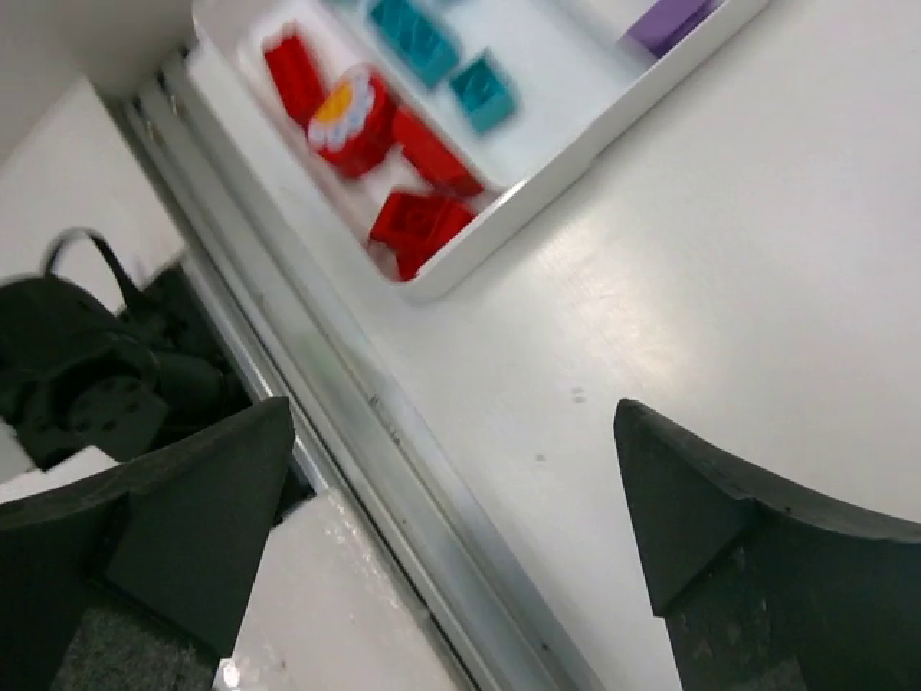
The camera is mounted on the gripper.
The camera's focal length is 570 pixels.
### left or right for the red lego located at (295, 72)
Left

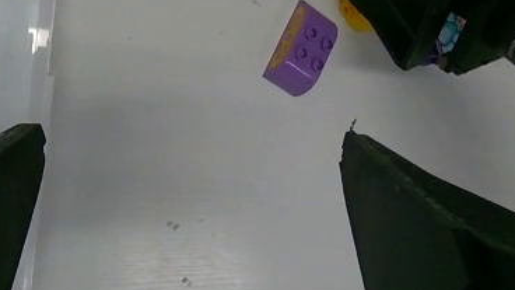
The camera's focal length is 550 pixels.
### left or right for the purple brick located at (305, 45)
Right

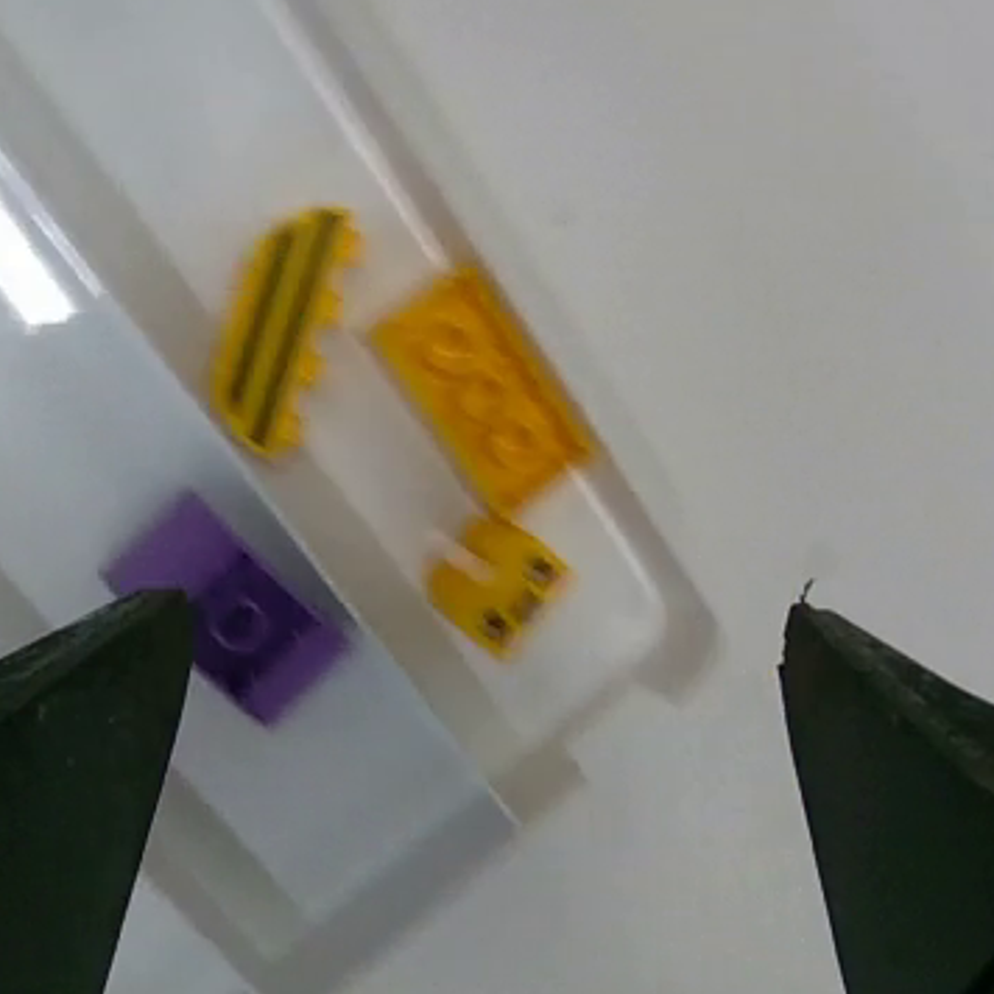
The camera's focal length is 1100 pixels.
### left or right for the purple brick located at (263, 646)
Left

